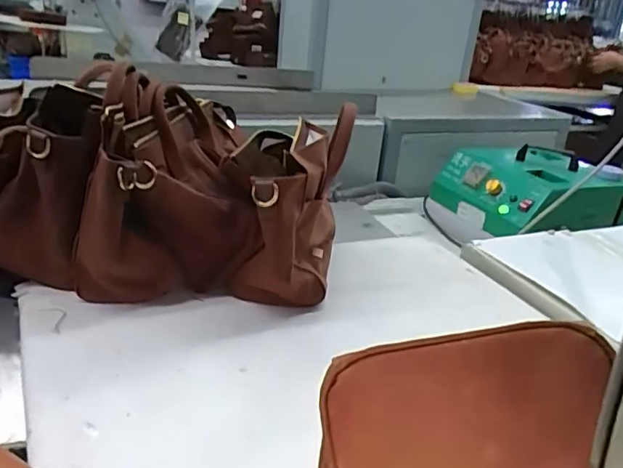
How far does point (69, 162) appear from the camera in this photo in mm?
584

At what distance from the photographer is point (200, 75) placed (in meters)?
1.82

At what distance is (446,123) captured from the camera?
1.56 m

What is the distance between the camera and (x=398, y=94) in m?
1.89

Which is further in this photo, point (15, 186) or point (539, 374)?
point (15, 186)

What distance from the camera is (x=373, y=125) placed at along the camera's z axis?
1437 millimetres

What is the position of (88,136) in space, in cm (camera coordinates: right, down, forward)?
(-25.8, -11.2, 63.3)

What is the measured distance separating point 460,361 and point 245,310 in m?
0.43

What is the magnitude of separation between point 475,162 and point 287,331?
0.88 m

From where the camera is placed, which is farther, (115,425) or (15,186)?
(15,186)

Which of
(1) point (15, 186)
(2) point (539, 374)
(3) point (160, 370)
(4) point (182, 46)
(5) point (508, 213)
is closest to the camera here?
(2) point (539, 374)

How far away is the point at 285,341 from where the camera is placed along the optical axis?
1.915 feet

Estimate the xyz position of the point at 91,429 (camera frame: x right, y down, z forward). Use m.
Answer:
(-0.188, 0.167, 0.469)

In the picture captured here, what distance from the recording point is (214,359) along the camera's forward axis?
547 millimetres

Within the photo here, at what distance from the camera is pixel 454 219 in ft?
4.22

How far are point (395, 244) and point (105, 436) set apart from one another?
531mm

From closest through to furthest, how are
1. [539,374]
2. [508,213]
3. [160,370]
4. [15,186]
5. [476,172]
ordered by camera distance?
1. [539,374]
2. [160,370]
3. [15,186]
4. [508,213]
5. [476,172]

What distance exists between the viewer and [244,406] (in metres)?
0.50

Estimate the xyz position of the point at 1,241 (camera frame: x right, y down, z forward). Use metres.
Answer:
(-0.346, 0.008, 0.611)

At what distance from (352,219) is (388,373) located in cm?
79.6

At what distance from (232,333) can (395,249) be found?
13.82 inches

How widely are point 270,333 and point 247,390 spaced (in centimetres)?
8.6

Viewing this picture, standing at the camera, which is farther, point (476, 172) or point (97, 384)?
point (476, 172)
